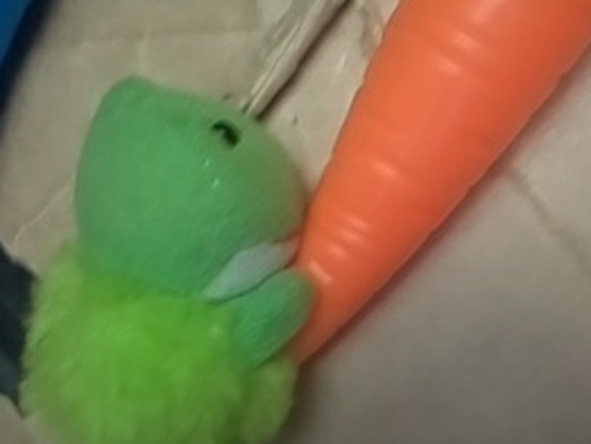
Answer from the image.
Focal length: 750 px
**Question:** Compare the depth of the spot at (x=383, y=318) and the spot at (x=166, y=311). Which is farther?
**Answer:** spot at (x=383, y=318)

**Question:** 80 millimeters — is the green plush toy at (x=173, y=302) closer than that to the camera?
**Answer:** No

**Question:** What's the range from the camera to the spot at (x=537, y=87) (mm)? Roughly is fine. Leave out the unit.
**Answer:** 113

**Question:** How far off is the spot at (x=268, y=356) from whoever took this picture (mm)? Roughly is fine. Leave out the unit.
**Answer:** 116

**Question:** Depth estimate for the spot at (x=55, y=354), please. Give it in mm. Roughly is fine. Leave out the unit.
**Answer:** 116

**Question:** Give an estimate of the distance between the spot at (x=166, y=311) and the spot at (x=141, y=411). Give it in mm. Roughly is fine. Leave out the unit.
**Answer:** 15

